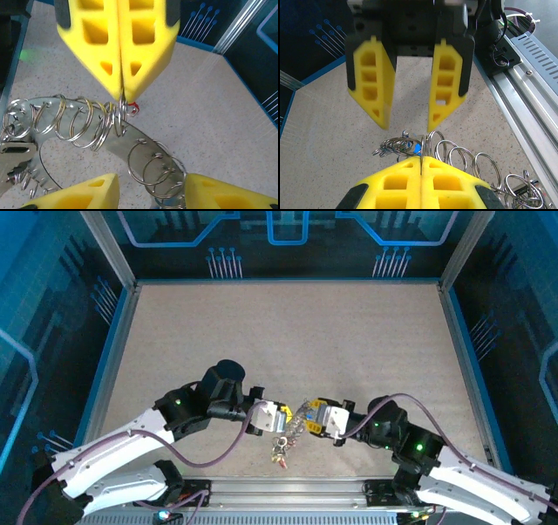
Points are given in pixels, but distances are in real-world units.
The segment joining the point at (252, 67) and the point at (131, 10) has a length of 81 centimeters.
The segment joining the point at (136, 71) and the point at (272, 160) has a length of 55 centimeters.
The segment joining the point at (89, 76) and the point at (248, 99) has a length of 53 centimeters.
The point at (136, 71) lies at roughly 9 centimeters from the camera.
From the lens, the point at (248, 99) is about 67 centimeters away.
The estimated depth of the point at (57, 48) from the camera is 46 centimeters.
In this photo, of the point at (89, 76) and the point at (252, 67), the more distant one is the point at (252, 67).
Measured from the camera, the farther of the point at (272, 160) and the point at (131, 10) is the point at (272, 160).
